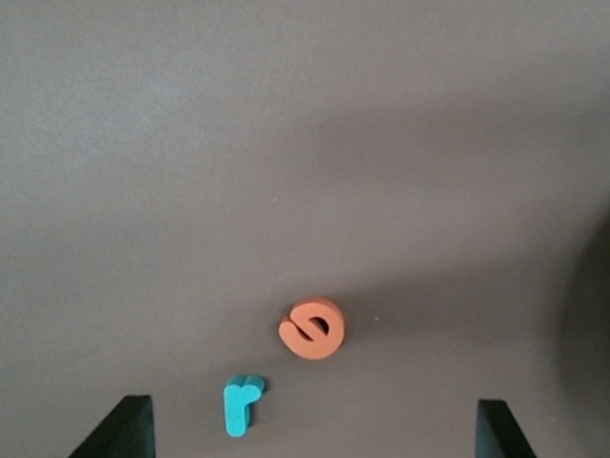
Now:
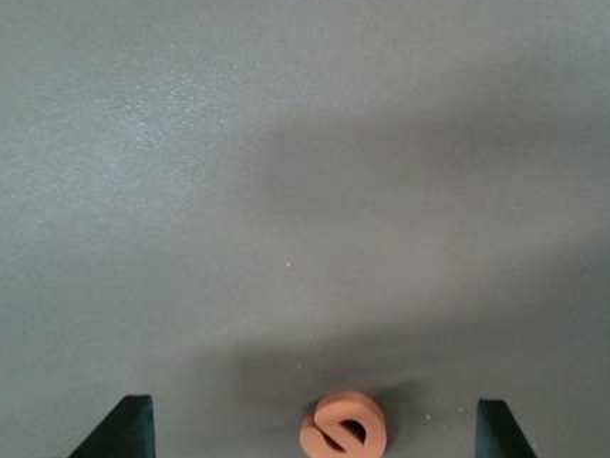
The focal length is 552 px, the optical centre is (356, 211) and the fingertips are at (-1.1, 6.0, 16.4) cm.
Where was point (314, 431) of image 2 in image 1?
[290, 325]
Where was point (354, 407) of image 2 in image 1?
[321, 308]
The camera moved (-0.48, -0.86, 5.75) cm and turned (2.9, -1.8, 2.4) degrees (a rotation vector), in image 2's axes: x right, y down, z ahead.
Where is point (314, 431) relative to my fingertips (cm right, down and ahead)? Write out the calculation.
Same point in image 1: (290, 325)
Lens distortion: small
With the camera's turn undone = (290, 325) rotated by (-2.9, 1.8, -2.4) degrees = (312, 356)
Shift in y = 356 - 431 = -75 px
Pixels from centre = 356 - 211 = 145 px
Depth = (focal length · move down - pixels from centre · move ahead) / shift = (552 · (-0.86) - 145 · 5.75) / (-75) = (-474.72 - 833.75) / (-75) = -1308.47 / (-75) = 17.4 cm
Right of the camera = (x - centre x) · depth / focal length = (314 - 356) · 17.4 / 552 = -1.3 cm
Down from the camera = (y - centre y) · depth / focal length = (431 - 211) · 17.4 / 552 = 6.9 cm
Offset = (right, down, depth) - fingertips = (-1.3, 6.9, 17.4) - (-1.1, 6.0, 16.4) = (-0.2, 0.9, 1.0) cm
If I closed now, would that point be between the fingertips? maybe
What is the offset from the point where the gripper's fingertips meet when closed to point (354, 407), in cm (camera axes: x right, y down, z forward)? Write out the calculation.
Same point in image 1: (321, 308)
Lens distortion: small
With the camera's turn undone = (321, 308) rotated by (-2.9, 1.8, -2.4) degrees = (343, 338)
Shift in y = 338 - 407 = -69 px
Pixels from centre = 338 - 211 = 127 px
Depth = (focal length · move down - pixels from centre · move ahead) / shift = (552 · (-0.86) - 127 · 5.75) / (-69) = (-474.72 - 730.25) / (-69) = -1204.97 / (-69) = 17.5 cm
Right of the camera = (x - centre x) · depth / focal length = (354 - 356) · 17.5 / 552 = -0.1 cm
Down from the camera = (y - centre y) · depth / focal length = (407 - 211) · 17.5 / 552 = 6.2 cm
Offset = (right, down, depth) - fingertips = (-0.1, 6.2, 17.5) - (-1.1, 6.0, 16.4) = (1.0, 0.2, 1.1) cm
If I closed now, would that point be between the fingertips? maybe
